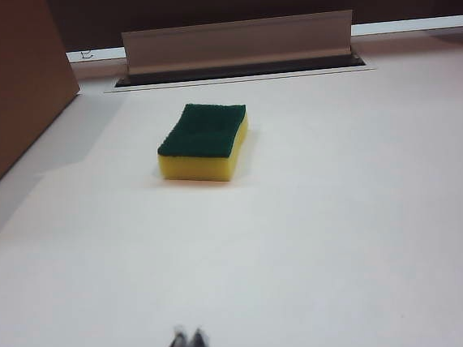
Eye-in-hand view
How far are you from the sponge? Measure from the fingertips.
261 millimetres
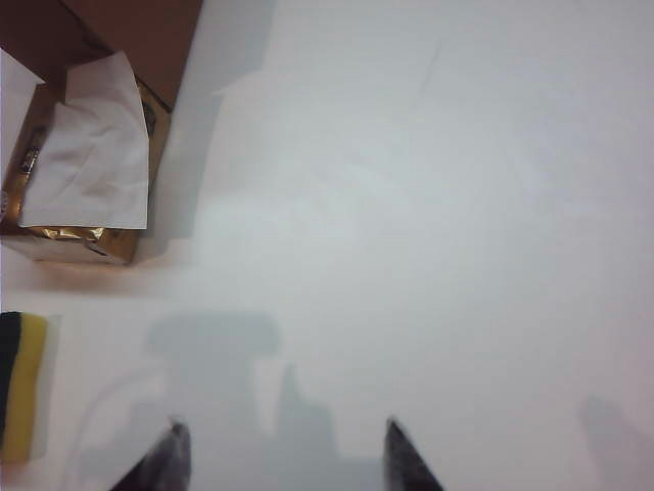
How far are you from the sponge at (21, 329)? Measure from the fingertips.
330 millimetres
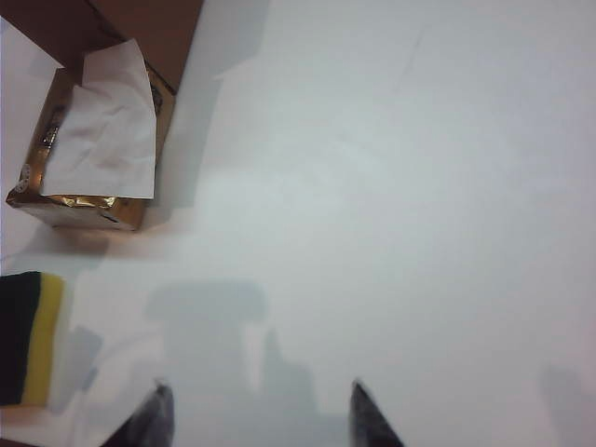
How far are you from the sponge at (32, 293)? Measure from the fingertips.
328 millimetres
